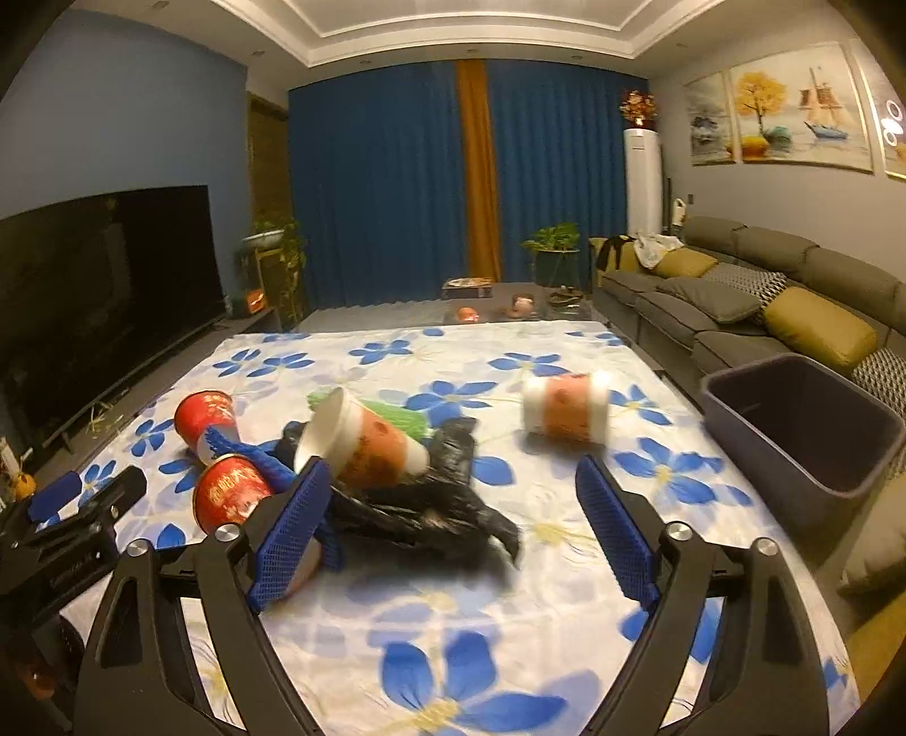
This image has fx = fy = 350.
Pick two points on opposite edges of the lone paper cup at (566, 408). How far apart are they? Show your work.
True size ≈ 6.5 cm
Opposite edges: (565, 373), (567, 443)
Size in the image = √((567 − 565)² + (443 − 373)²) = 70 px
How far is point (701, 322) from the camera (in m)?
1.36
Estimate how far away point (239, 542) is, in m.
0.06
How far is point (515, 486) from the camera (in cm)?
27.6
